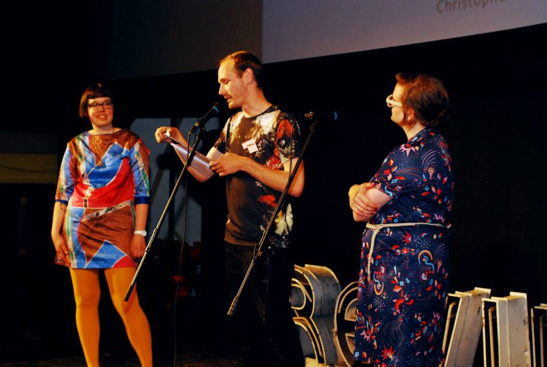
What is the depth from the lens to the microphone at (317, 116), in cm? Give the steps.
Edges: (298, 115), (340, 115)
Physical size across the line of sight ≈ 16.4 cm
Apparent size = 340 − 298 = 42 px
Focal length ≈ 640 px
Distance from the camera = focal length × physical size / apparent size = 640 × 16.4 / 42 = 249.9 cm
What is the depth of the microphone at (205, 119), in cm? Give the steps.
Edges: (189, 134), (222, 102)
Physical size across the line of sight ≈ 19.0 cm
Apparent size = √((222 − 189)² + (134 − 102)²) = 46 px
Distance from the camera = focal length × physical size / apparent size = 640 × 19.0 / 46 = 264.3 cm
